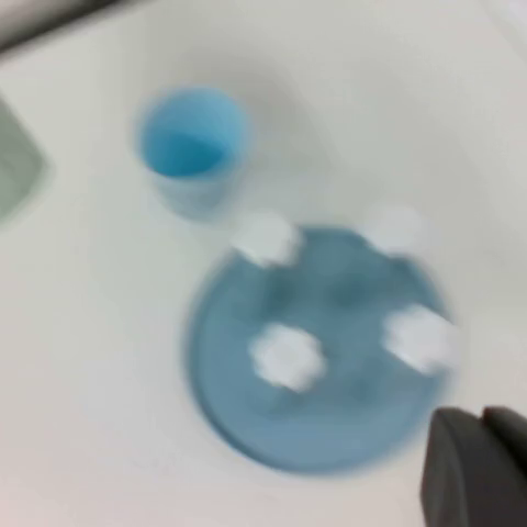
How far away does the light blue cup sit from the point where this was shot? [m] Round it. Around 0.50 m
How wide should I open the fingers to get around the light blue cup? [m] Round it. Around 0.07 m
